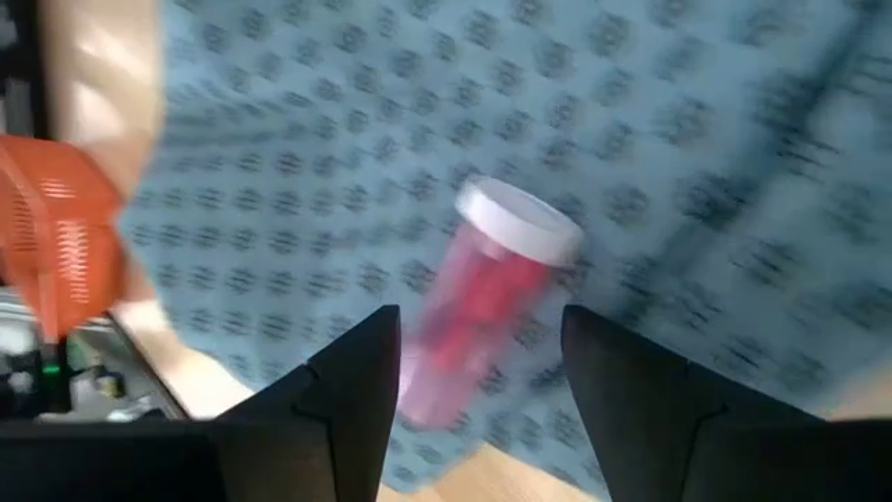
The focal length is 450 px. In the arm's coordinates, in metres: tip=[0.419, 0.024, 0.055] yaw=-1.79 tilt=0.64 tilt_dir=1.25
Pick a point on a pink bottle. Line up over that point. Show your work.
Pink bottle: pixel (481, 315)
Spot straight below the gripper: (491, 324)
Error right in the picture: about -0.002 m
Error up in the picture: about 0.002 m
Picture right, in the arm's axes = (cos(yaw), sin(yaw)) = (cos(-1.79), sin(-1.79)) = (-0.217, -0.976)
Picture up, in the arm's axes = (-sin(yaw), cos(yaw)) = (0.976, -0.217)
Move = error right * picture right + error up * picture up = -0.002 * (-0.217, -0.976) + 0.002 * (0.976, -0.217) = (0.002, 0.002) m
Target = tip + move = (0.419, 0.024) + (0.002, 0.002) = (0.421, 0.026) m
Length of the move = sqrt(0.002^2 + 0.002^2) = 0.003 m
Lined up to begin with (within 0.02 m)? 0.003 < 0.02, so yes
